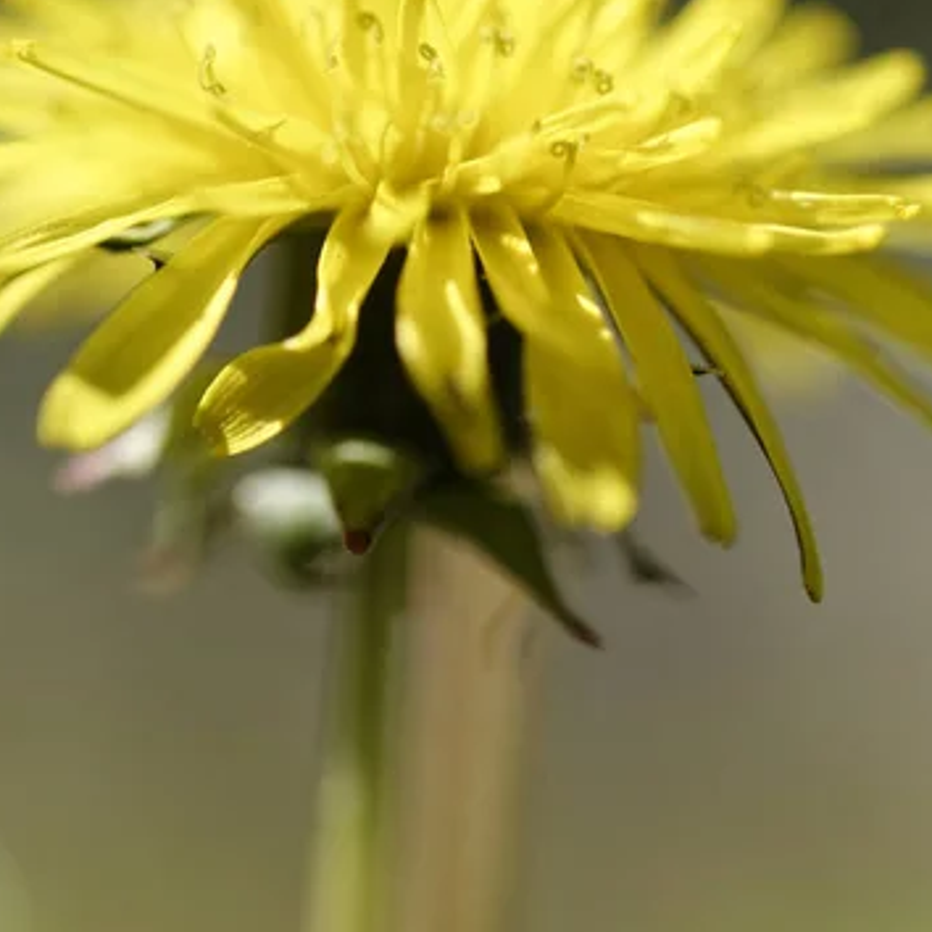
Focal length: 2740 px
Q1. Distance of the thin petal @ (x=738, y=393) from the lens?
Options: 5cm | 8cm
A1. 8cm

Q2. Report the depth value at the green leaf @ (x=504, y=543).
Options: 2cm | 16cm | 4cm | 8cm
A2. 8cm

Q3. Tell me how far into the scene pixel (x=275, y=96) sits, measured from the camera.
Options: 20cm | 8cm | 13cm
A3. 8cm

Q4. Pixel (x=314, y=143) and pixel (x=475, y=780): which of them is farther from the lens?
Options: pixel (x=475, y=780) | pixel (x=314, y=143)
A4. pixel (x=475, y=780)

